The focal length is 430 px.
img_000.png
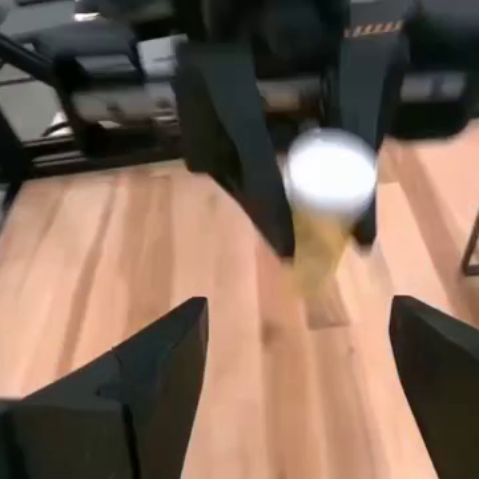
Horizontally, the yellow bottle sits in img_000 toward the right.
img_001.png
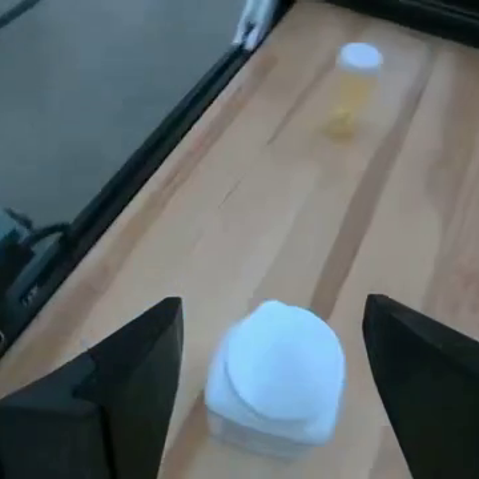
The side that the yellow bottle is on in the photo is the right.
